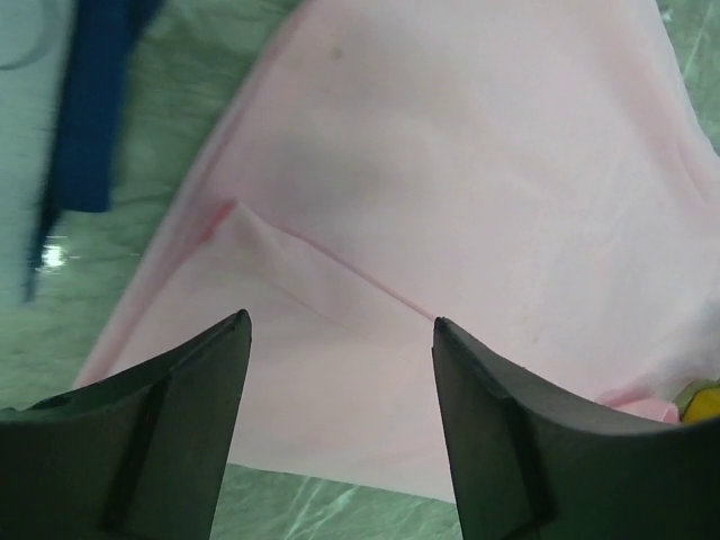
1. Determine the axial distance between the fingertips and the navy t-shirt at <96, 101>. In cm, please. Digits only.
4.5
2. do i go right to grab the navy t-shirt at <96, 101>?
no
